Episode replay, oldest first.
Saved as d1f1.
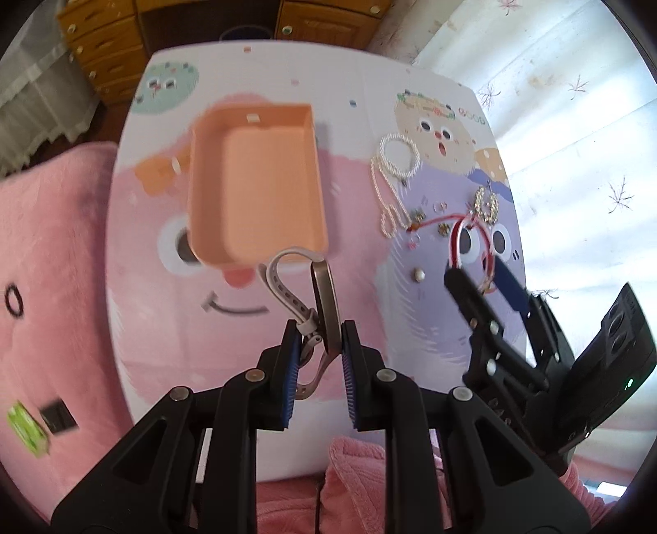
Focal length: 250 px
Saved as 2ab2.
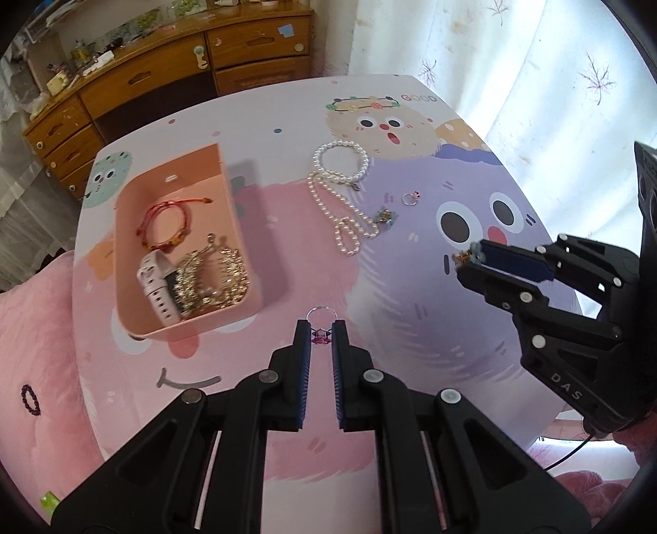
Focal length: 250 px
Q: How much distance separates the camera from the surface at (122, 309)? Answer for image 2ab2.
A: Relative to the camera, the surface at (122, 309) sits at a depth of 0.165 metres.
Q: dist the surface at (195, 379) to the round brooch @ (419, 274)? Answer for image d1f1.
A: distance from the surface at (195, 379) to the round brooch @ (419, 274) is roughly 0.304 metres
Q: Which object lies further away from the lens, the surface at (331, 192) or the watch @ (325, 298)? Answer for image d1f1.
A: When the surface at (331, 192) and the watch @ (325, 298) are compared by camera distance, the farther is the surface at (331, 192).
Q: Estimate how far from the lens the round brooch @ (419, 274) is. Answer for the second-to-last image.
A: By my estimate, the round brooch @ (419, 274) is 0.313 metres from the camera.
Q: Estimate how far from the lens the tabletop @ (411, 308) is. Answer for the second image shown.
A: The range from the camera to the tabletop @ (411, 308) is 0.227 metres.
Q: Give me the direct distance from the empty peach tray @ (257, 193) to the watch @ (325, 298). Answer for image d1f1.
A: The distance from the empty peach tray @ (257, 193) to the watch @ (325, 298) is 0.205 metres.
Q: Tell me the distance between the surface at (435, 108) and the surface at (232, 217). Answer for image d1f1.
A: The distance from the surface at (435, 108) to the surface at (232, 217) is 0.400 metres.
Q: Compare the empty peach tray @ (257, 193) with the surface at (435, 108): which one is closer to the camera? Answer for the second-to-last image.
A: Of the empty peach tray @ (257, 193) and the surface at (435, 108), the one in front from the camera's view is the empty peach tray @ (257, 193).
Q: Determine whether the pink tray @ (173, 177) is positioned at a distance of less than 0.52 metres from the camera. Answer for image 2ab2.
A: Yep.
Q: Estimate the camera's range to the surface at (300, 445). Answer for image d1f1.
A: Looking through the camera, the surface at (300, 445) is about 0.253 metres away.
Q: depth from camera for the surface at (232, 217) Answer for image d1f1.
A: By my estimate, the surface at (232, 217) is 0.264 metres from the camera.
